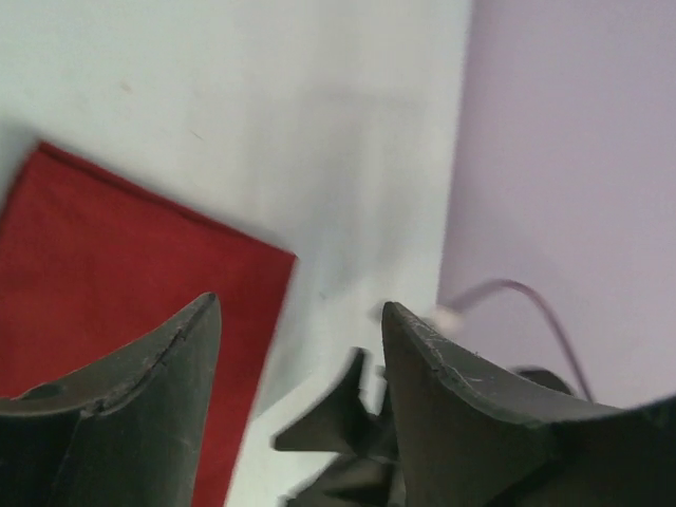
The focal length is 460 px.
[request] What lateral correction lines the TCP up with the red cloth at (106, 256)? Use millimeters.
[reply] left 116
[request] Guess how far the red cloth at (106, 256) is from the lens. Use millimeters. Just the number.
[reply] 267
